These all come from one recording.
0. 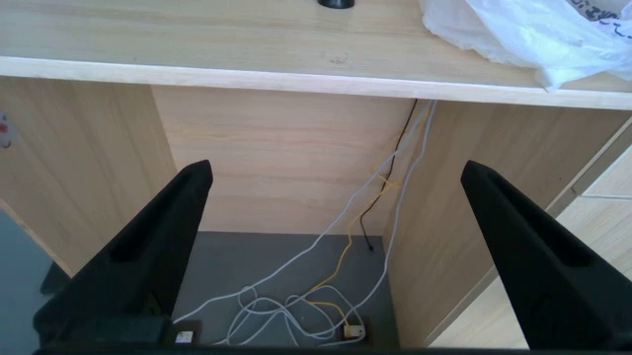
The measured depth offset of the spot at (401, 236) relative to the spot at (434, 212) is 23.9 cm.
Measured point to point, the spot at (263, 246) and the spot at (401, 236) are 52.6 cm apart.
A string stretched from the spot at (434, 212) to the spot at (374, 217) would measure 40.2 cm.
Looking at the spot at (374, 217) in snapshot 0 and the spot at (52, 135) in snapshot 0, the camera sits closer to the spot at (52, 135) in snapshot 0.
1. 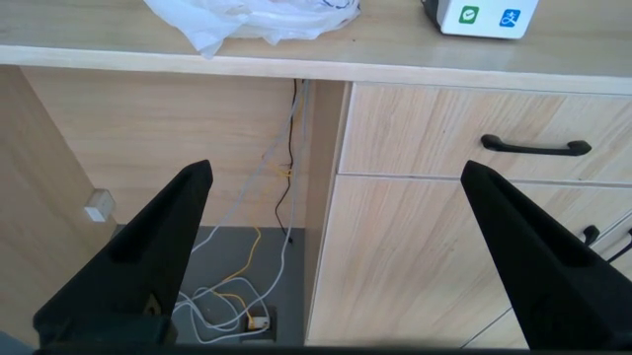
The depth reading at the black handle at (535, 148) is 38.8 cm.
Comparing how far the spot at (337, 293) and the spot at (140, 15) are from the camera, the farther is the spot at (337, 293).
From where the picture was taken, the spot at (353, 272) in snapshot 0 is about 124.4 cm away.
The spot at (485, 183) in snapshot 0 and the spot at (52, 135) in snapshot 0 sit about 66.5 cm from each other.
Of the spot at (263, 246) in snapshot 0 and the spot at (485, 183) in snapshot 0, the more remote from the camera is the spot at (263, 246) in snapshot 0.
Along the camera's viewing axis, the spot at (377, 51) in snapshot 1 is 34.4 cm out.
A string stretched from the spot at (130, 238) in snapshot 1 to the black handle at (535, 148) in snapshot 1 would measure 43.0 cm.
